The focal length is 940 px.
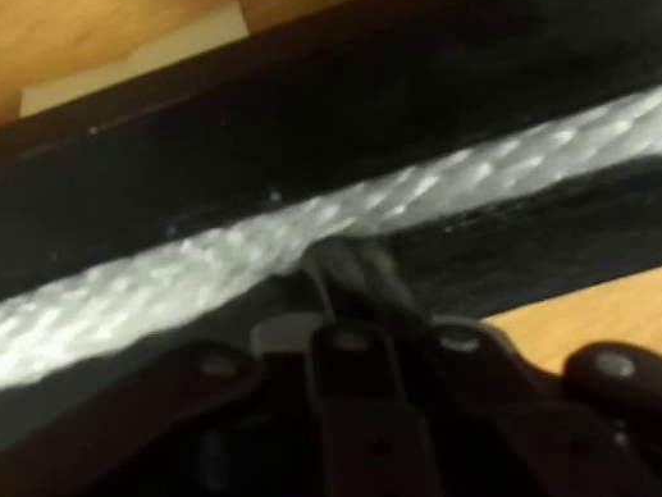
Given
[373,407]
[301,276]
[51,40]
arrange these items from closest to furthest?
1. [373,407]
2. [301,276]
3. [51,40]

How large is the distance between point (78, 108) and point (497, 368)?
0.081 metres

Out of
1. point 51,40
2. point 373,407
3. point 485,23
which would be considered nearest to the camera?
point 373,407

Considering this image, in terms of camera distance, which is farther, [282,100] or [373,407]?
[282,100]

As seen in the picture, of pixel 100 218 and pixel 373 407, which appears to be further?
pixel 100 218

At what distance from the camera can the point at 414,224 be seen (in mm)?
170

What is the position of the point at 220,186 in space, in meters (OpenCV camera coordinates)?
(-0.019, -0.011, 0.158)

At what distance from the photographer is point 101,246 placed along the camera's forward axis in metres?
0.161

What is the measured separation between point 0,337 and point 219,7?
84 millimetres

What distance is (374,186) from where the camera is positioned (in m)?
0.163

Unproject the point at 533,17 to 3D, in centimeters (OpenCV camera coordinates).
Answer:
(3.1, -3.6, 14.9)

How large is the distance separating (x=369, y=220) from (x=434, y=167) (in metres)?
0.015

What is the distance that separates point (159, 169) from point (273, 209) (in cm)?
2.1

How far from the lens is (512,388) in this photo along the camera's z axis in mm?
121

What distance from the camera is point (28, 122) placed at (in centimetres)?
15.9

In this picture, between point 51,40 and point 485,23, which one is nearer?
point 485,23

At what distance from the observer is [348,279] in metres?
0.151

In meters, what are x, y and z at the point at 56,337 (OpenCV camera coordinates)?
(-0.051, 0.017, 0.171)

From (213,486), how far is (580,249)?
8.7cm

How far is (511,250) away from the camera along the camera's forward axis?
177 mm

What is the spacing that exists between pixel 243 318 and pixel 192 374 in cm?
5.9

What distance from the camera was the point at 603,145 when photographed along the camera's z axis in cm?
16.6

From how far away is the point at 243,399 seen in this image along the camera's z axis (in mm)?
117
